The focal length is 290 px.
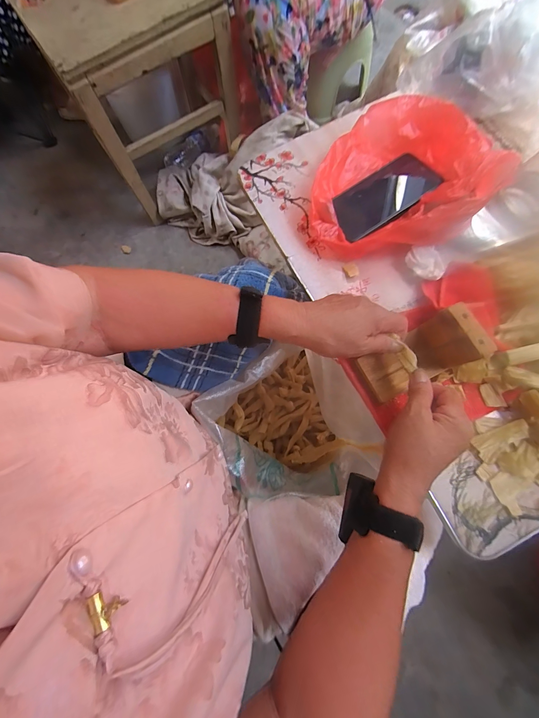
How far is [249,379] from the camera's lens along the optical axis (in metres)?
0.45

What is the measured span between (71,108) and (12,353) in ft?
4.49

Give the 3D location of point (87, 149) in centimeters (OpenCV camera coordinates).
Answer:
(-71.1, -81.8, 114.0)

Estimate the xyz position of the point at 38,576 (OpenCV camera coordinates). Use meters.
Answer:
(-0.107, 0.101, 0.136)

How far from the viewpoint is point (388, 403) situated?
351 mm

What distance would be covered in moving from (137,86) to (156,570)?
1.24 m

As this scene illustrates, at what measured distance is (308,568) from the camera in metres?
0.33

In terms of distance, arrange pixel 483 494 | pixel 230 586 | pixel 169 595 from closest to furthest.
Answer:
pixel 169 595 < pixel 230 586 < pixel 483 494

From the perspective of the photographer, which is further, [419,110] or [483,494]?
[419,110]

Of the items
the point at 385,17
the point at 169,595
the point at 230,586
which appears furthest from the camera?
the point at 385,17

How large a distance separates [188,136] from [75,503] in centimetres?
121.8

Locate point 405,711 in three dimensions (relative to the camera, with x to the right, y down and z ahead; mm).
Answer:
(337, 874, 724)

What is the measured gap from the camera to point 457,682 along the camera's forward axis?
2.358ft

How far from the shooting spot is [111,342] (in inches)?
10.92

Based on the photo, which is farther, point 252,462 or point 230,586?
point 252,462

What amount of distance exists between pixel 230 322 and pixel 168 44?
2.374 ft

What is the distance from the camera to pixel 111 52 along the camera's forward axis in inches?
22.30

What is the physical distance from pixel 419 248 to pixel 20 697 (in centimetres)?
48.4

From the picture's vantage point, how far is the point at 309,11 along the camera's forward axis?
0.67 meters

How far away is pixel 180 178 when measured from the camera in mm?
946

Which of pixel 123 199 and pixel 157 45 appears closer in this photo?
pixel 157 45

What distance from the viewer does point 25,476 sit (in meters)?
0.14

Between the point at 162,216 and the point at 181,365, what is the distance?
2.518 ft
